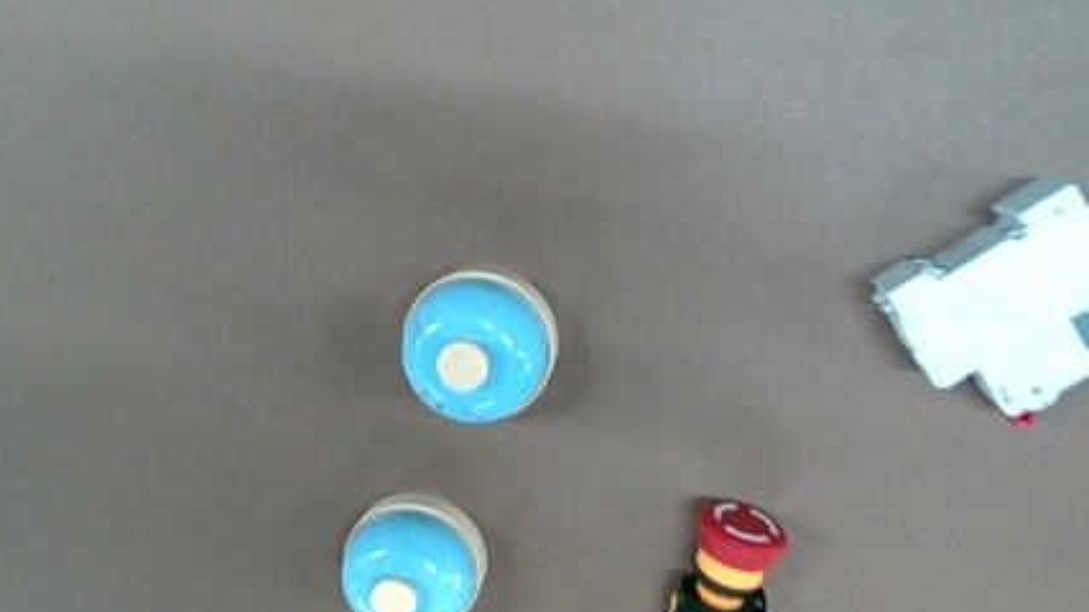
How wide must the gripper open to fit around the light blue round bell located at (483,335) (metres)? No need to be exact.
Approximately 0.06 metres.
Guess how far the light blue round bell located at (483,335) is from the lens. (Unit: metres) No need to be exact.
Approximately 0.38 metres.
